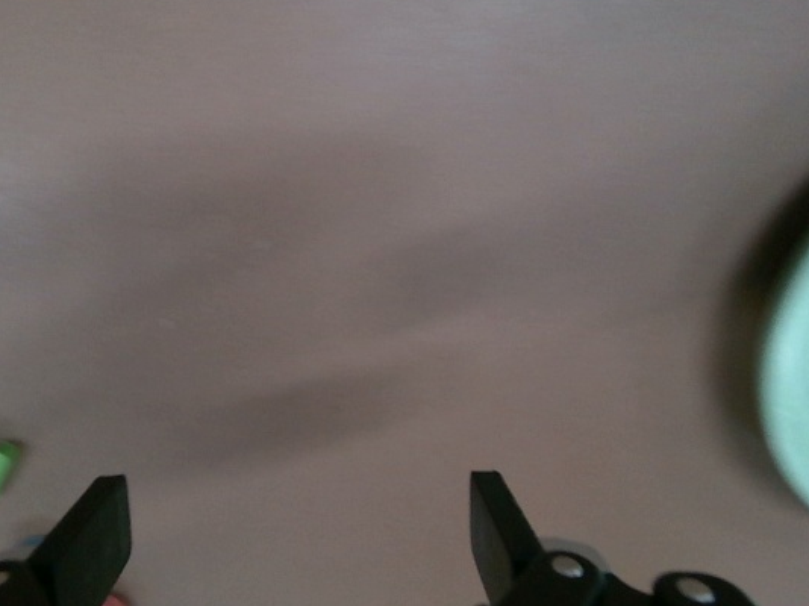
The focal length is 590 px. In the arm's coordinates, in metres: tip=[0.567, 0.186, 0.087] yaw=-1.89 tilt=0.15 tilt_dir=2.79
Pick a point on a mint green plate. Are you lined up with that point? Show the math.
Mint green plate: at (791, 347)
Where the gripper would land: (311, 356)
Gap right in the picture: about 0.199 m
Gap up in the picture: about 0.005 m
Picture right, in the arm's axes = (cos(yaw), sin(yaw)) = (cos(-1.89), sin(-1.89)) = (-0.314, -0.949)
Picture up, in the arm's axes = (-sin(yaw), cos(yaw)) = (0.949, -0.314)
Move = gap right * picture right + gap up * picture up = 0.199 * (-0.314, -0.949) + 0.005 * (0.949, -0.314) = (-0.058, -0.190) m
New position = tip + move = (0.567, 0.186) + (-0.058, -0.190) = (0.509, -0.004) m
Length of the move = sqrt((-0.058)^2 + (-0.190)^2) = 0.199 m
Lined up (within 0.02 m)? 0.199 >= 0.02, so no
